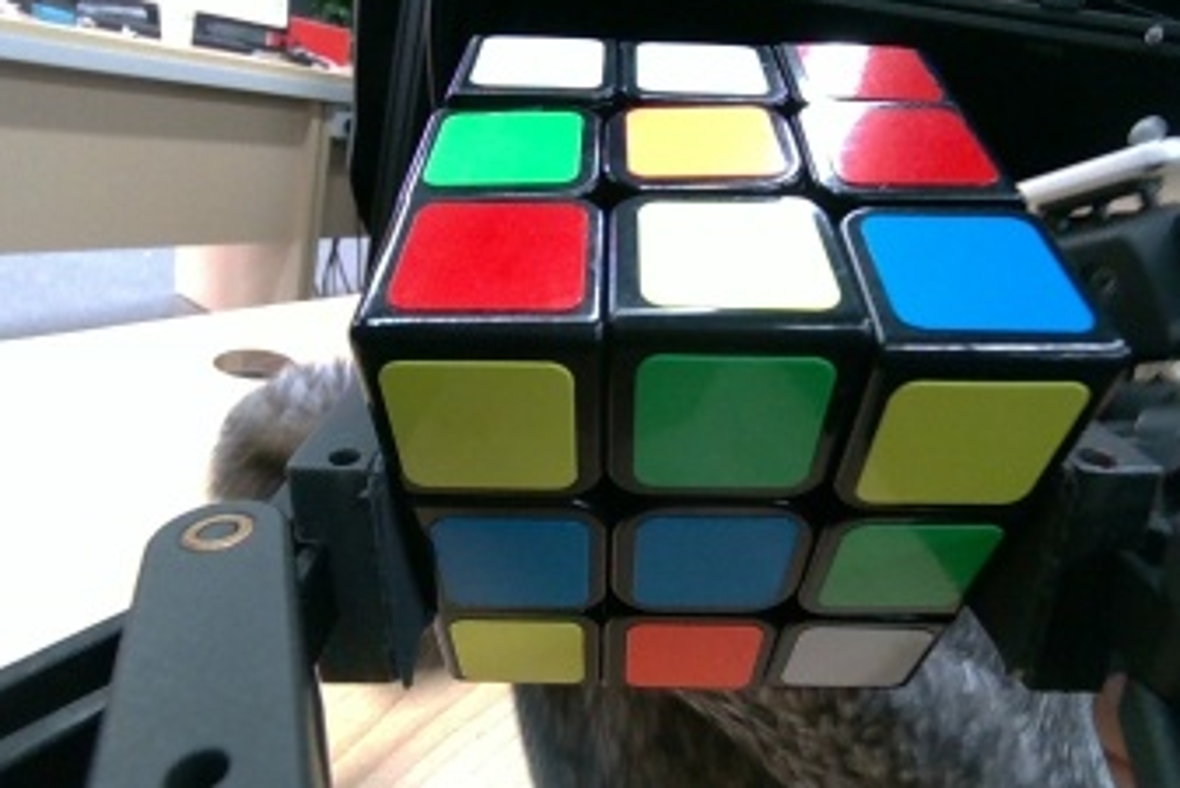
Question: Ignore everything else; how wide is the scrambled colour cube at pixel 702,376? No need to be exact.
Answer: 6 cm

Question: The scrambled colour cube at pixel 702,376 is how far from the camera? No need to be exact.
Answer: 7 cm

